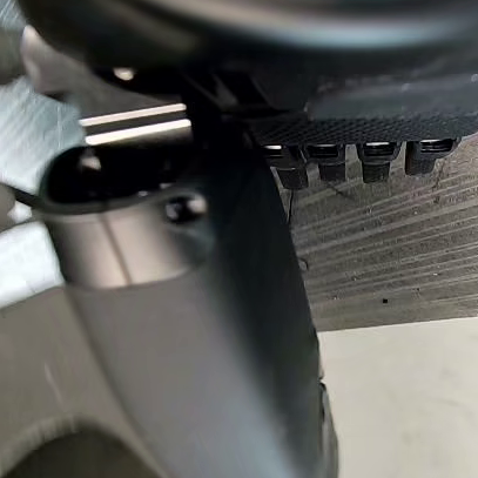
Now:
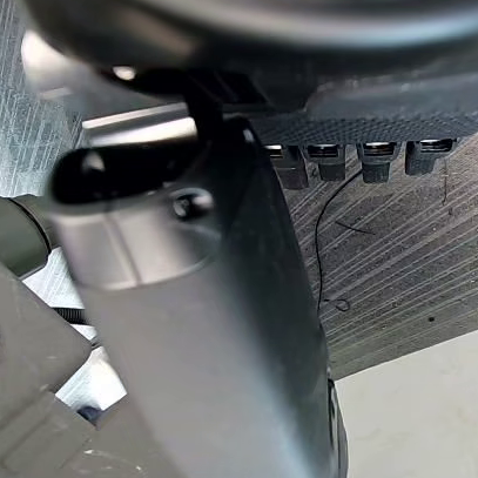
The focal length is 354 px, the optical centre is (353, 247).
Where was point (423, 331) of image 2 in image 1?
[373, 311]
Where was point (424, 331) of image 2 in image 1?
[375, 311]
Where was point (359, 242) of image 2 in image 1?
[337, 205]
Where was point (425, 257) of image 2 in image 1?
[398, 239]
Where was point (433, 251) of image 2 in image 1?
[408, 235]
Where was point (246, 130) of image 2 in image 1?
on the gripper
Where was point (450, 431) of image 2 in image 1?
[376, 410]
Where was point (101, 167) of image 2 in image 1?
on the gripper
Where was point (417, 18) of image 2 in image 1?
on the gripper
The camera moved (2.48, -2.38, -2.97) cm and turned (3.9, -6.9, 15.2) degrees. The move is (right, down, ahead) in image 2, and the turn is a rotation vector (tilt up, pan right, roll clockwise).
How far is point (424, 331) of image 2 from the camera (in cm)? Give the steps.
In image 1: (375, 311)
Lens distortion: small
With the camera's turn undone = (375, 311) rotated by (-3.9, 6.9, -15.2) degrees = (438, 323)
Parallax in x = 438 - 424 = 14 px
Pixels from centre = 438 - 353 = 85 px
Depth = (focal length * move right - pixels from centre * move ahead) / parallax = (354 * 2.48 - 85 * (-2.97)) / 14 = (877.92 - (-252.45)) / 14 = 1130.37 / 14 = 80.7 cm
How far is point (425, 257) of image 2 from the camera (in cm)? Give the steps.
In image 1: (398, 239)
Lens distortion: small
With the camera's turn undone = (398, 239) rotated by (-3.9, 6.9, -15.2) degrees = (441, 245)
Parallax in x = 441 - 425 = 16 px
Pixels from centre = 441 - 353 = 88 px
Depth = (focal length * move right - pixels from centre * move ahead) / parallax = (354 * 2.48 - 88 * (-2.97)) / 16 = (877.92 - (-261.36)) / 16 = 1139.28 / 16 = 71.2 cm
